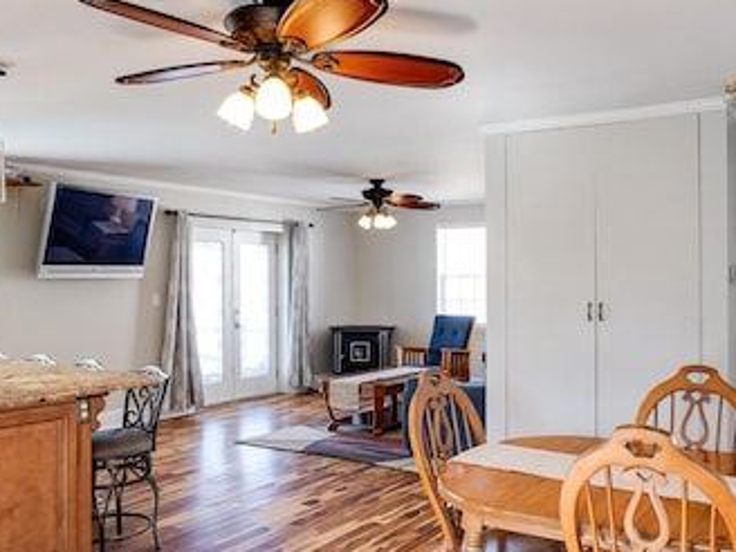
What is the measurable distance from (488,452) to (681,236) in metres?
2.01

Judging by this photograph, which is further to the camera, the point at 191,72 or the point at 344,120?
the point at 344,120

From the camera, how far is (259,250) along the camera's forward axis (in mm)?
8756

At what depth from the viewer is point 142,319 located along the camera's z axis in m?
7.33

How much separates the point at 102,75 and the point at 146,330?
418 cm

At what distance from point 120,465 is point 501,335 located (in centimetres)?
235

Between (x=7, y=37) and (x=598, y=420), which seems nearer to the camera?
(x=7, y=37)

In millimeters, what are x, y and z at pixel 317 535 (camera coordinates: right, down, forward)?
(-269, 1414, 3932)

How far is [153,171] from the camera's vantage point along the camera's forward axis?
6.60 meters

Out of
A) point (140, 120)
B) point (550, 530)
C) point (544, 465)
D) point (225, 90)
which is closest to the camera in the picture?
point (550, 530)

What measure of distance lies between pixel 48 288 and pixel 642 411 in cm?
539

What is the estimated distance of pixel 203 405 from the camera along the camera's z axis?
7695 mm

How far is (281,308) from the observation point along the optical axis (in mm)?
8926

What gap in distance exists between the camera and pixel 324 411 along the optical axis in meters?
7.59

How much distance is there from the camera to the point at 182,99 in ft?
13.1

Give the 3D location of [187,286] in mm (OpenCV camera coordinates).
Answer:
(-1828, 109, 7521)

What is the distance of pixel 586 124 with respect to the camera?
13.9ft

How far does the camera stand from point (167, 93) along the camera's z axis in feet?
12.8

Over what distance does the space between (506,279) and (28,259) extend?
13.8 ft

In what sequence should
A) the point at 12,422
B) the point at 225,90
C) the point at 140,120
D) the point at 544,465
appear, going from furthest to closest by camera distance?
the point at 140,120, the point at 225,90, the point at 12,422, the point at 544,465

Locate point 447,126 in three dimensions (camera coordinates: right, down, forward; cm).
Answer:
(51, -95, 460)

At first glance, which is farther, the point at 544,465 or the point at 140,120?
the point at 140,120

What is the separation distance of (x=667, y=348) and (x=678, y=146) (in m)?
1.14
